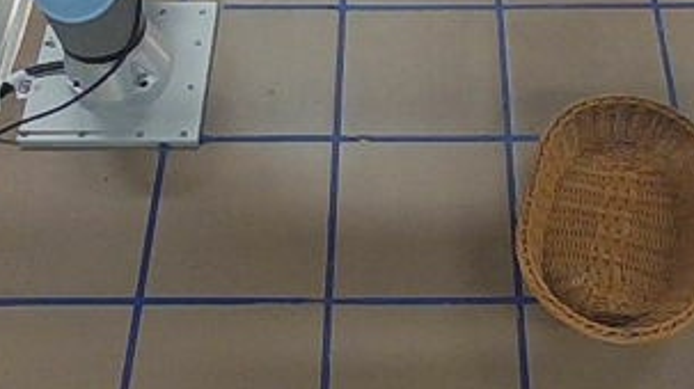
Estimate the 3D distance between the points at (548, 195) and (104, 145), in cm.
61.6
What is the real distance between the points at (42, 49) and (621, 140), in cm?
84.8
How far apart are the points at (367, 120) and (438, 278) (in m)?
0.260
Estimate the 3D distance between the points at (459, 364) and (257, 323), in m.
0.255
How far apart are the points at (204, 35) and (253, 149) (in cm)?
21.0
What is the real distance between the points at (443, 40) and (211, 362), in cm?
57.3
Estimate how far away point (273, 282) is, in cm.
107.9
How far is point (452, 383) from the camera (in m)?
1.010
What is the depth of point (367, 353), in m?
1.031
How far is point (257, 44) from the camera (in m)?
1.264
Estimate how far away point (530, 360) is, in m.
1.024
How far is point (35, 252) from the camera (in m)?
1.097
